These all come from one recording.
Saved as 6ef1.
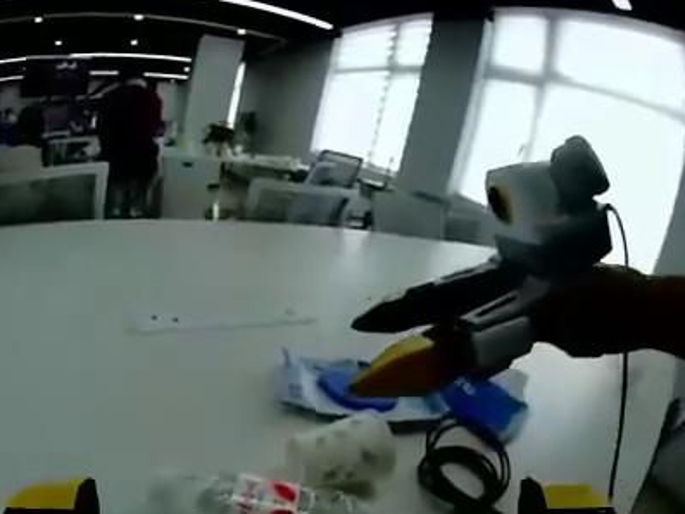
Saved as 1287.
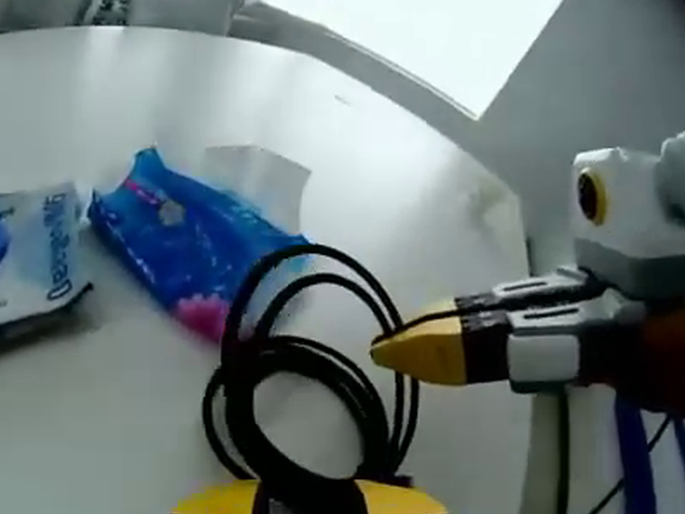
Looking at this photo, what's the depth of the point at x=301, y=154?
42.3 cm
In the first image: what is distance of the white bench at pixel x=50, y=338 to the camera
38.9 cm
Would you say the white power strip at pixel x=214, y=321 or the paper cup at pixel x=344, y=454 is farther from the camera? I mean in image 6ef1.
the white power strip
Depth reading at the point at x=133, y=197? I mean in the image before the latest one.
250.9 cm
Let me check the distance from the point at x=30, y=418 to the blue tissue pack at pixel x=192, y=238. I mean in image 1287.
13.4 cm
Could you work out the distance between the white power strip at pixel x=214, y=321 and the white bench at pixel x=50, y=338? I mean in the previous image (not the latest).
25.9 cm
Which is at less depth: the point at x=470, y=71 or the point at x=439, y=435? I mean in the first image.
the point at x=439, y=435
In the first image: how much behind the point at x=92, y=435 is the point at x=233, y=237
63.7 cm
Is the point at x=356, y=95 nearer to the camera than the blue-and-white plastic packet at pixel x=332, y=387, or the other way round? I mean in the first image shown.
the blue-and-white plastic packet at pixel x=332, y=387
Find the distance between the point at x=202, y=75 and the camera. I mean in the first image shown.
477.6 cm
